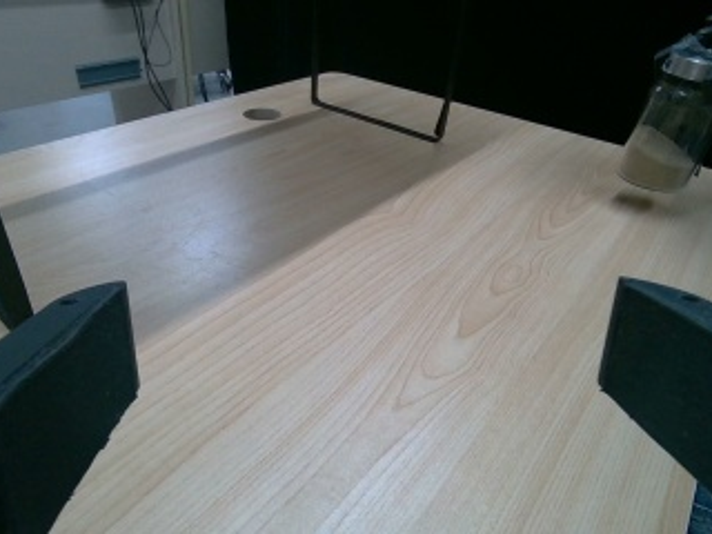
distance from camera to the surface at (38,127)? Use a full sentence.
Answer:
From the viewpoint of this photo, the surface at (38,127) is 2.116 meters away.
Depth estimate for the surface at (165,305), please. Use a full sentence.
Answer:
As far as I can tell, the surface at (165,305) is 0.357 meters from the camera.
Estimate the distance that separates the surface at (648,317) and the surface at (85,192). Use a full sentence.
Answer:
The surface at (648,317) and the surface at (85,192) are 0.534 meters apart.
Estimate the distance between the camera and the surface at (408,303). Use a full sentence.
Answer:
From where the picture was taken, the surface at (408,303) is about 0.389 meters away.
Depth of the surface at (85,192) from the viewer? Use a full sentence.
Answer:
The distance from the camera to the surface at (85,192) is 0.492 meters.
